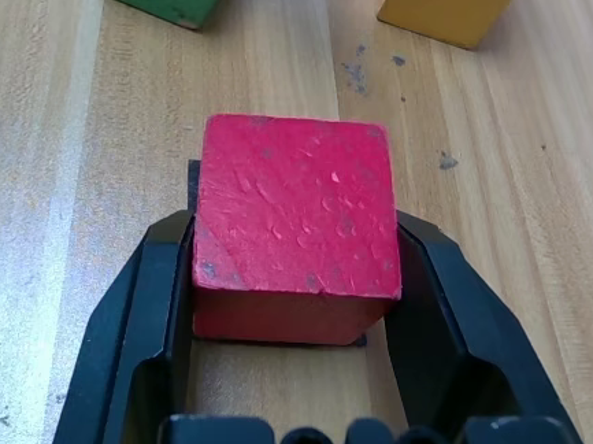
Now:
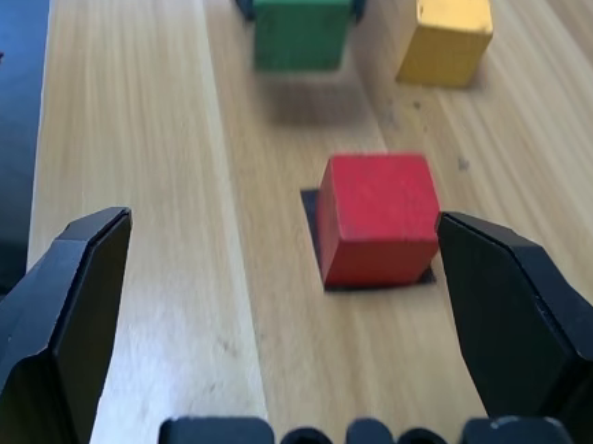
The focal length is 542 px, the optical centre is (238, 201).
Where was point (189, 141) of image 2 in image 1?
[40, 56]
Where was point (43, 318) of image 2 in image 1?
on the gripper
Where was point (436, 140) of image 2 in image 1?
[415, 117]
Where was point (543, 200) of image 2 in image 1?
[553, 235]
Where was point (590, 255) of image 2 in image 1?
out of view
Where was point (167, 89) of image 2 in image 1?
out of view
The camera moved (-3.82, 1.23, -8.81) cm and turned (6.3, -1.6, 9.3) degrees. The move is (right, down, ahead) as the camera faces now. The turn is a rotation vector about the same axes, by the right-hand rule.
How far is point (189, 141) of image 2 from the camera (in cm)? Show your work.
Same point in image 1: (40, 56)
Lens distortion: small
Corrected for the turn = (40, 56) rotated by (-6.3, 1.6, -9.3) degrees = (45, 151)
Shift in x = 45 − 189 = -144 px
Pixels from centre = 45 − 238 = -193 px
Depth = (focal length × move right − pixels from centre × move ahead) / shift = (542 × (-3.82) − (-193) × (-8.81)) / (-144) = (-2070.44 − 1700.33) / (-144) = -3770.77 / (-144) = 26.2 cm
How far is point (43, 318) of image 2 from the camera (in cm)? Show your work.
Same point in image 1: it moves with the camera, so can't triangulate
Depth ≈ 8.2 cm
